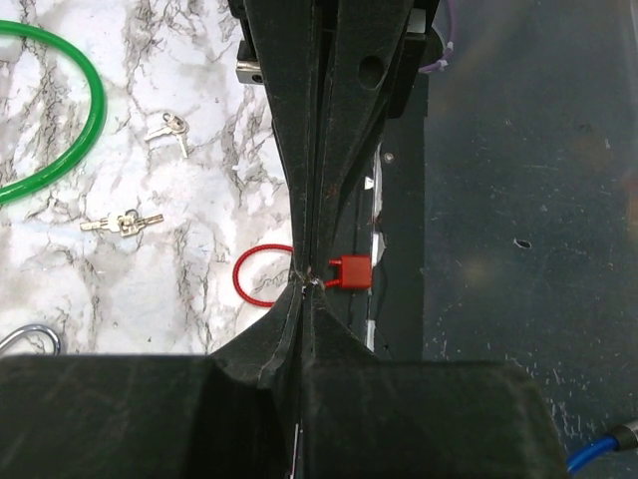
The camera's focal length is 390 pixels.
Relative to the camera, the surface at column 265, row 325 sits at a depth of 10.0 centimetres.
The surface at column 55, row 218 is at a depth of 36.0 centimetres.
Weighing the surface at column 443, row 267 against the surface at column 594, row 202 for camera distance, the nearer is the surface at column 443, row 267.
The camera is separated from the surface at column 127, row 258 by 36.7 centimetres.
